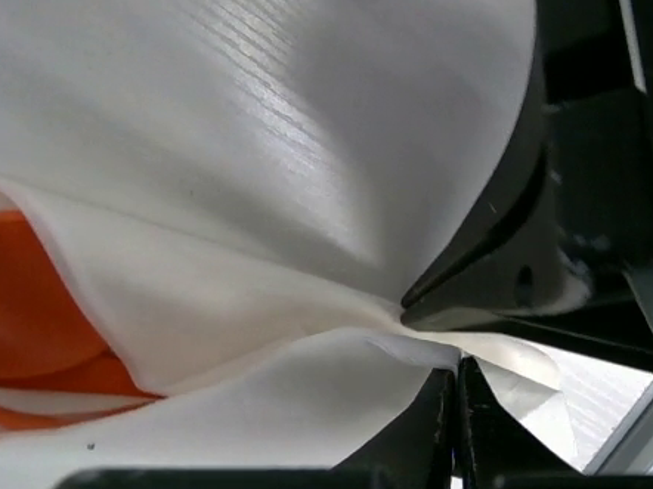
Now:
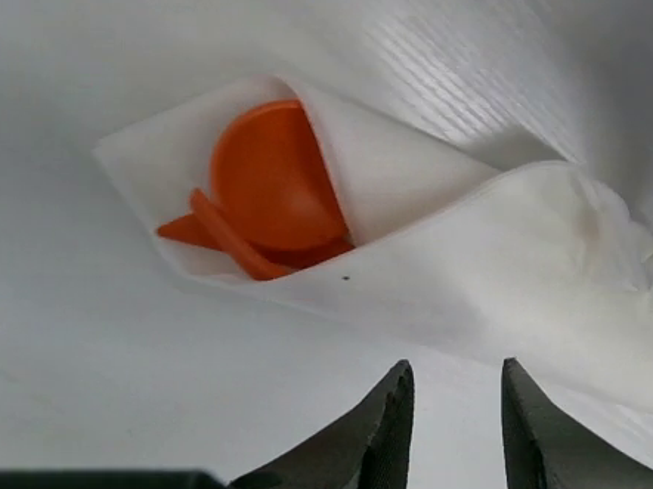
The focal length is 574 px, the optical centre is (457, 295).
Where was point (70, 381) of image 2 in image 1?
out of view
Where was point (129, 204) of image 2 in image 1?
out of view
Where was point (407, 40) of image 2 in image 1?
[242, 20]
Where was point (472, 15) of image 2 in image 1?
out of view
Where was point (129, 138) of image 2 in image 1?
out of view
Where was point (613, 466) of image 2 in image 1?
on the gripper
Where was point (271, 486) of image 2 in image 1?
on the gripper
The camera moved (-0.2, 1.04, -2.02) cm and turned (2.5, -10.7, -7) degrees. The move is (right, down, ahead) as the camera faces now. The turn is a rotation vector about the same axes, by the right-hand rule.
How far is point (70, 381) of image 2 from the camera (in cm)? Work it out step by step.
In image 1: out of view, so can't triangulate
Depth ≈ 17.7 cm
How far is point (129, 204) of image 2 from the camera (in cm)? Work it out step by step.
In image 1: out of view, so can't triangulate
Depth ≈ 15.8 cm
